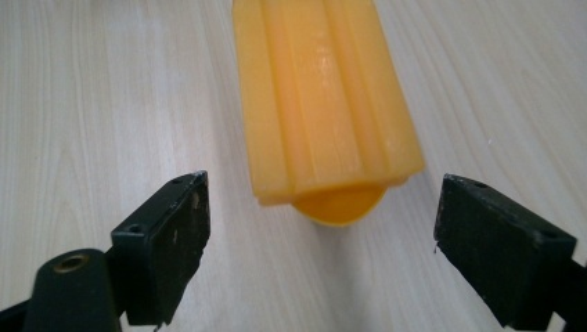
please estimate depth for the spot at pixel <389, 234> Approximately 197 mm.
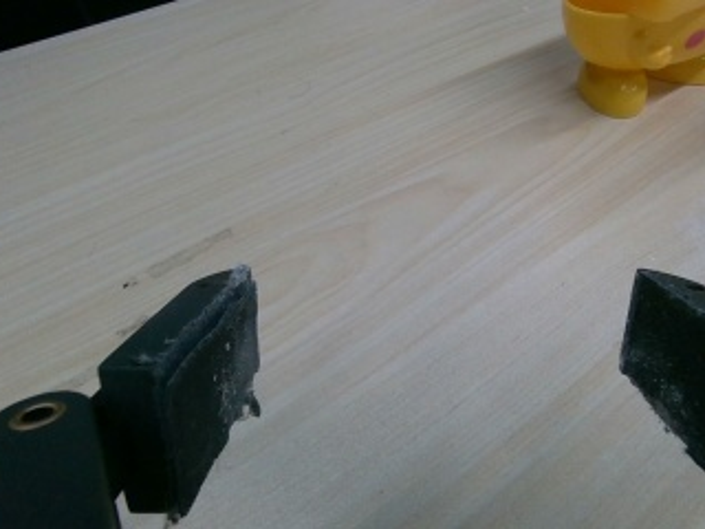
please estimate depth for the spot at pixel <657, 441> Approximately 146 mm.
